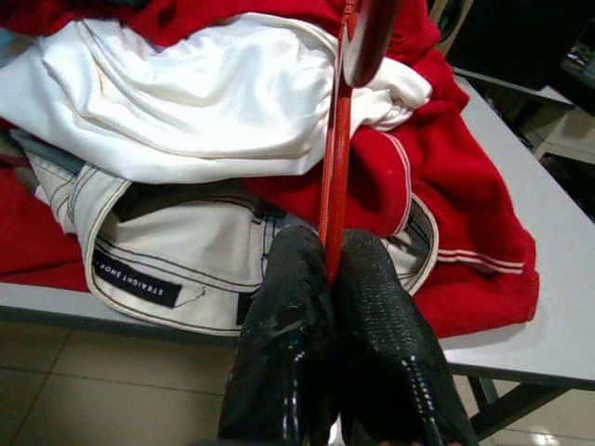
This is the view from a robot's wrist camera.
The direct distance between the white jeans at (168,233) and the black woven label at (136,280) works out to 3.1 cm.
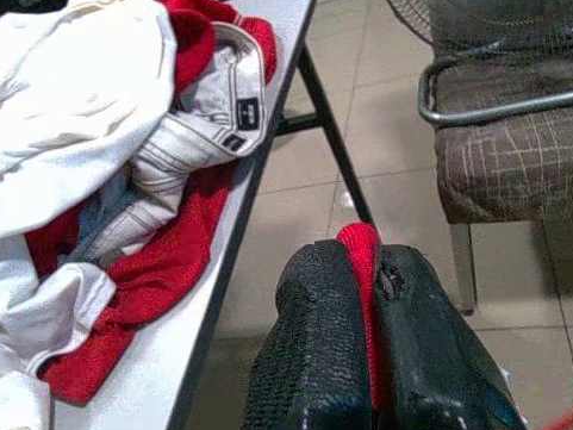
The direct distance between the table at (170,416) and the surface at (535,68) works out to 91.7 cm.
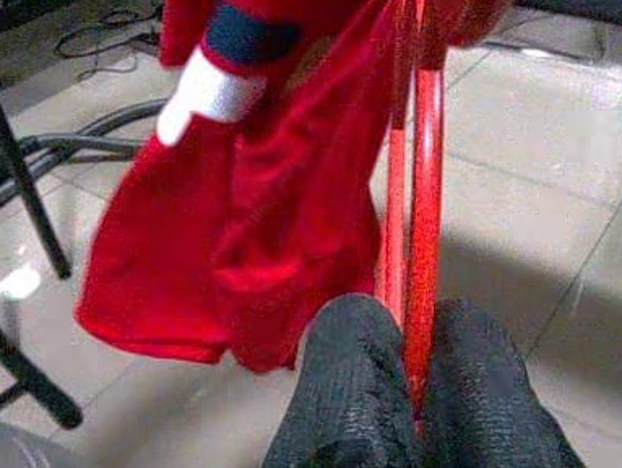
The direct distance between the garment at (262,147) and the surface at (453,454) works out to 28.4 cm.
